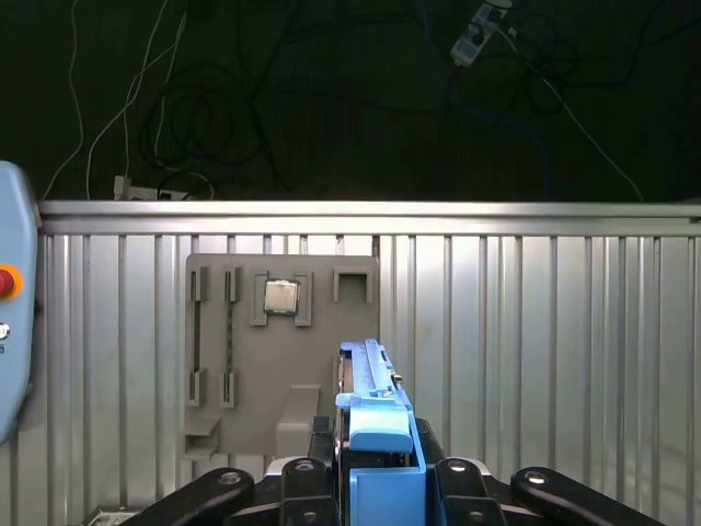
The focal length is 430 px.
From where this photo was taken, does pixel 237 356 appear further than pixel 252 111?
No

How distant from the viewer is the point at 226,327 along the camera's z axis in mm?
458

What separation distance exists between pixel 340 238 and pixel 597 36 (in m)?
1.33

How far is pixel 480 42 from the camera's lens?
1.31 metres

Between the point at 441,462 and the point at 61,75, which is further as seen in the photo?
the point at 61,75

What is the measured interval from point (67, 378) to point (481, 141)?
1219mm

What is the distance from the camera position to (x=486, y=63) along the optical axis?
4.305 feet

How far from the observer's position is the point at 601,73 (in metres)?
1.32

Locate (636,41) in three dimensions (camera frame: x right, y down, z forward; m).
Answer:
(0.884, -0.703, 1.323)

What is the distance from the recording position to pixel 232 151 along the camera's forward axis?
1.30 m

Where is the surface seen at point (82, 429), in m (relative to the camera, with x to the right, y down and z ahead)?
(-0.296, 0.177, 0.473)

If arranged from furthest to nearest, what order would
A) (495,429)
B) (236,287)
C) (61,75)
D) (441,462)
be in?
(61,75), (495,429), (236,287), (441,462)

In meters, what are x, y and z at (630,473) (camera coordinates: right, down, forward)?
(0.317, 0.233, 0.486)

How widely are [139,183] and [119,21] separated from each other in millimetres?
497

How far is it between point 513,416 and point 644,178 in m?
1.22

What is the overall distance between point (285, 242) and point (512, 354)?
0.923ft

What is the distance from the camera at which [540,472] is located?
0.360 ft

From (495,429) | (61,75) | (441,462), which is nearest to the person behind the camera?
(441,462)

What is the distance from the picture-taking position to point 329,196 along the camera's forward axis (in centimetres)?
130.8

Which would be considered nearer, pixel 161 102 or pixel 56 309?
pixel 56 309

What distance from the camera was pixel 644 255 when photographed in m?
0.49

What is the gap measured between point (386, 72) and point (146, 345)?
1.12 m

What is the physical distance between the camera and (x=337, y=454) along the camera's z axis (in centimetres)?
12.9
